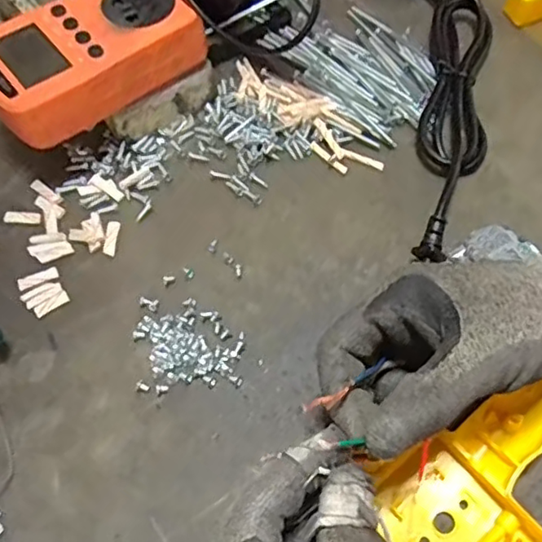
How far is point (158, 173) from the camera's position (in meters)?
0.399

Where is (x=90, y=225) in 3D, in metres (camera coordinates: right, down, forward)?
(-0.107, -0.025, 0.376)

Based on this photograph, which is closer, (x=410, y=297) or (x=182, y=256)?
(x=410, y=297)

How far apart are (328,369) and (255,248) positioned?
0.471 feet

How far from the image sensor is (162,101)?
0.401m

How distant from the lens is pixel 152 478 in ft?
0.978

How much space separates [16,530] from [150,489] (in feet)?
0.212

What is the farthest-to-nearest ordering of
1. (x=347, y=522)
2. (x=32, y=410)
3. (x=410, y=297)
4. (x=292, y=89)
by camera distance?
(x=292, y=89), (x=32, y=410), (x=410, y=297), (x=347, y=522)

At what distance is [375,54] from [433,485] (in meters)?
0.312

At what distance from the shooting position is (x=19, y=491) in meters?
0.300

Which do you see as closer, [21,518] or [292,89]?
[21,518]

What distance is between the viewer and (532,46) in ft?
1.431

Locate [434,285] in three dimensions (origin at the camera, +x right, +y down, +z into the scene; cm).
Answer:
(6.7, 0.6, 23.1)

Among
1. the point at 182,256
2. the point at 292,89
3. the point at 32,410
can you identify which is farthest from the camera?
the point at 292,89

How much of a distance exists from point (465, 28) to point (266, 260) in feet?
0.820

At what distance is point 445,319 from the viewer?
0.228m

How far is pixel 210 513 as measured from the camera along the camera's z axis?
0.935 feet

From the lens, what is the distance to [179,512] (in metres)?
0.288

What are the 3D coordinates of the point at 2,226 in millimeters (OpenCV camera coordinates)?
(-160, -24, 385)

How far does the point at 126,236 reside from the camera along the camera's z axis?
37.4cm

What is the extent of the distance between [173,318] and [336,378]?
0.137 metres

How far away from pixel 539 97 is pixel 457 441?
0.268 meters

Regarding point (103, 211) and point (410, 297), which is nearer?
point (410, 297)
